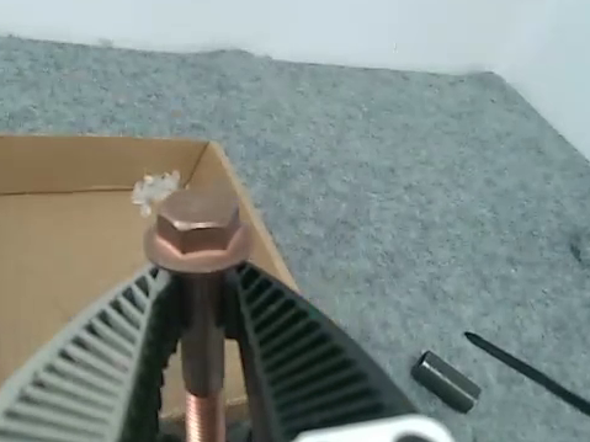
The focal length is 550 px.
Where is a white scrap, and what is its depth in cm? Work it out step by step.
Location: (153, 188)
Edge pixels: (137, 204), (174, 170)
Size in pixels = sqrt((174 - 137)^2 + (204 - 170)^2) = 50 px
True size ≈ 3.1 cm
Depth = focal length * true size / size in pixels = 550 * 3.1 / 50 = 34.1 cm
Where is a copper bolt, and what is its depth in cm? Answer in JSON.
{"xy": [198, 238], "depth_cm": 10.5}
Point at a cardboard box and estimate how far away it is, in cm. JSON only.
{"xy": [37, 228], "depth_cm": 29.5}
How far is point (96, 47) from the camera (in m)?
0.44
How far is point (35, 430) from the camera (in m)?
0.08
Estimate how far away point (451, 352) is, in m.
0.34
